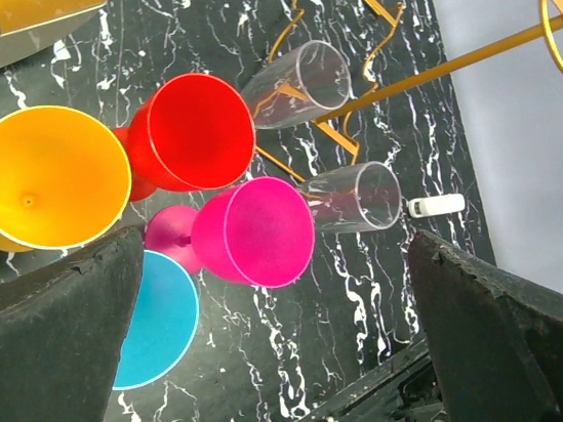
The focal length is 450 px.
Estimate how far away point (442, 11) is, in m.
0.87
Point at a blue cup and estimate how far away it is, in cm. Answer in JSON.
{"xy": [163, 324], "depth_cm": 30.4}
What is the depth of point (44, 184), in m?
0.33
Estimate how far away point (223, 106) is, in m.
0.34
